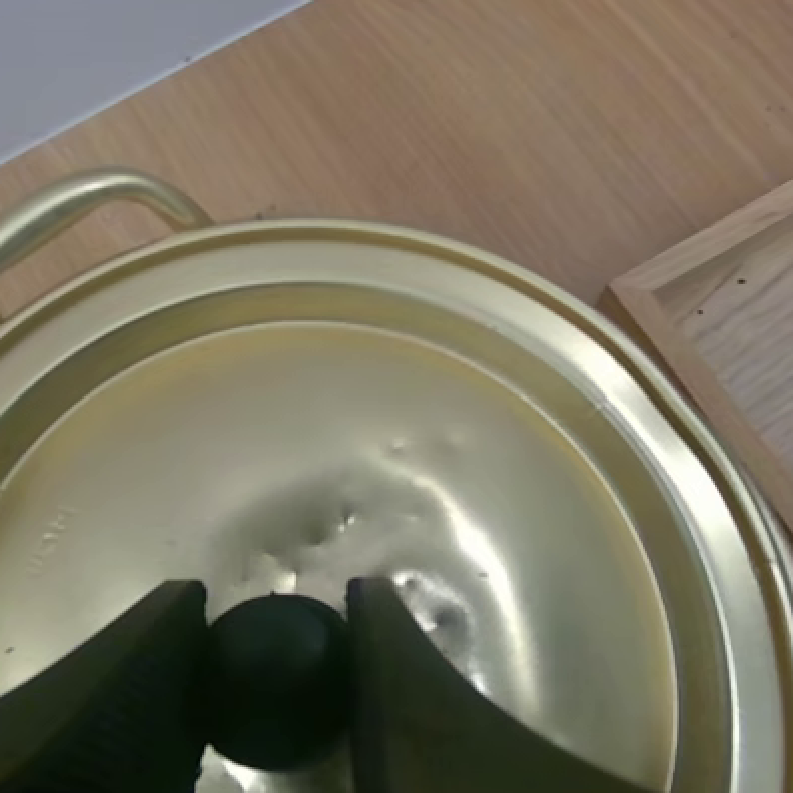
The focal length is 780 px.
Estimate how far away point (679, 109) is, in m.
0.24
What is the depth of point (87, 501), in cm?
14.5
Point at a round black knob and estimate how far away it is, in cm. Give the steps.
Location: (281, 683)
Opposite edges: (278, 593), (278, 771)
Span in pixels = 771 - 593 = 178 px
Actual span ≈ 2.6 cm
Distance = focal length * actual span / span in pixels = 780 * 2.6 / 178 = 11.4 cm
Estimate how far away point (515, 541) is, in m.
0.14
